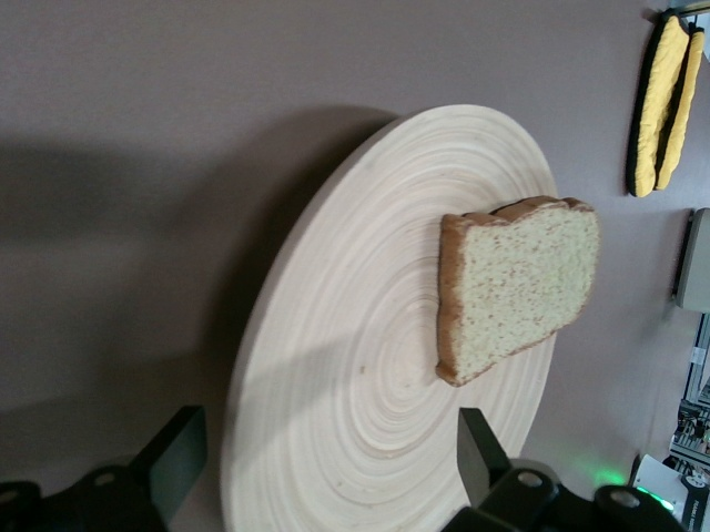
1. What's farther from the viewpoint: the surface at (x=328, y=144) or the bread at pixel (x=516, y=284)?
the bread at pixel (x=516, y=284)
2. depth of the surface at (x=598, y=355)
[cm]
approx. 64.0 cm
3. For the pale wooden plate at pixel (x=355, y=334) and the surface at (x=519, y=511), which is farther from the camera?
the pale wooden plate at pixel (x=355, y=334)
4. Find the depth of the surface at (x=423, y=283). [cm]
approx. 26.6 cm
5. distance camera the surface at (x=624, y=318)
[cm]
approx. 71.4 cm
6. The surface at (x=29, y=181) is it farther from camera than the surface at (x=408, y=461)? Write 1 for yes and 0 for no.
0
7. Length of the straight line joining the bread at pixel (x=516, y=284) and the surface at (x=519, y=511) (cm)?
approx. 21.4 cm
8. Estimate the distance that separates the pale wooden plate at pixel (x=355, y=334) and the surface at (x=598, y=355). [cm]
approx. 55.5 cm
